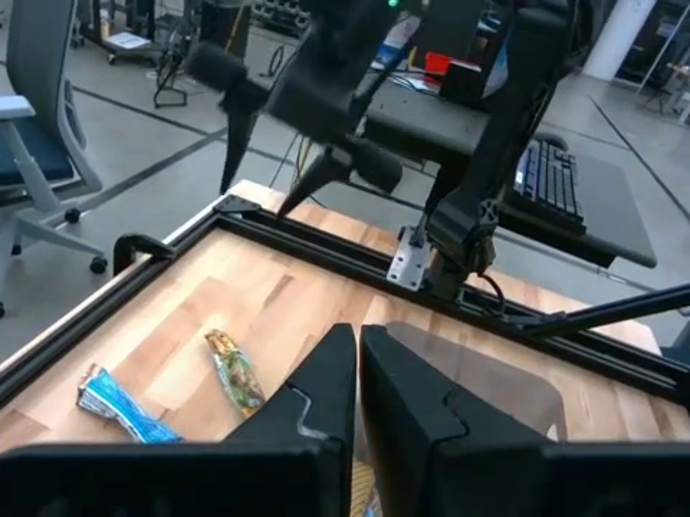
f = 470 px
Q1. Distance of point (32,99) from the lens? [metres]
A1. The depth is 1.401 metres.

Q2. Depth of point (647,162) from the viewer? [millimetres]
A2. 4709 millimetres or so.

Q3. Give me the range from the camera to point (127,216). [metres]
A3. Maybe 2.119 metres.

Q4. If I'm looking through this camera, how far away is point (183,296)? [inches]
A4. Maybe 23.1 inches.

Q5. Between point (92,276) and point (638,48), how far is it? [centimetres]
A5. Looks like 652.7 centimetres.

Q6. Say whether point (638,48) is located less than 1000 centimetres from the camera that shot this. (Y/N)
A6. Y.

